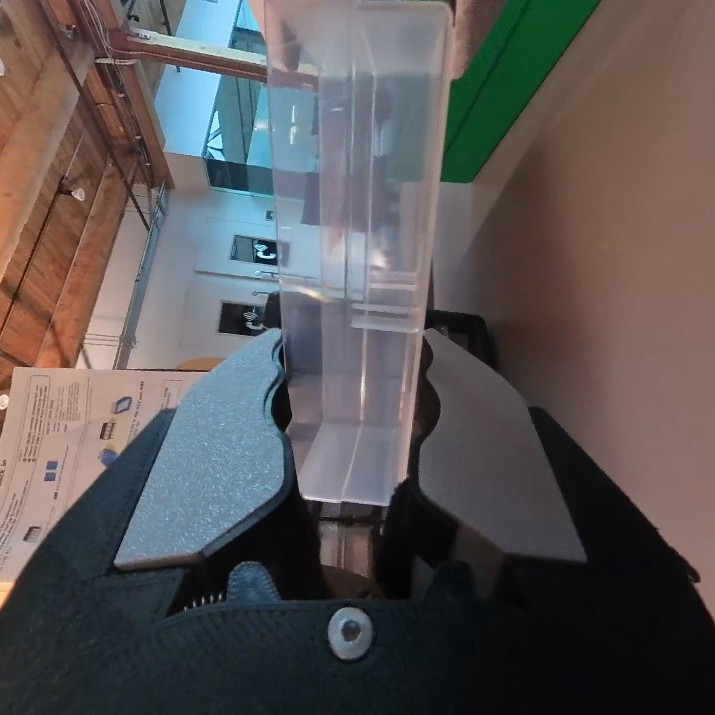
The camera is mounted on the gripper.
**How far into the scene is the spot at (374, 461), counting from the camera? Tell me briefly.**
The spot at (374, 461) is at a depth of 12.5 cm.

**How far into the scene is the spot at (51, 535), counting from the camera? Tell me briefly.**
The spot at (51, 535) is at a depth of 6.5 cm.

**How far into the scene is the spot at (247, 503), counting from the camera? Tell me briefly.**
The spot at (247, 503) is at a depth of 6.9 cm.

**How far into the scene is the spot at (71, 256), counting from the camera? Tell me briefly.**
The spot at (71, 256) is at a depth of 432.0 cm.

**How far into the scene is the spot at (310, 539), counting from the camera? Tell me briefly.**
The spot at (310, 539) is at a depth of 27.0 cm.

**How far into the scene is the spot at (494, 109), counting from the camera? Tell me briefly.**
The spot at (494, 109) is at a depth of 36.7 cm.

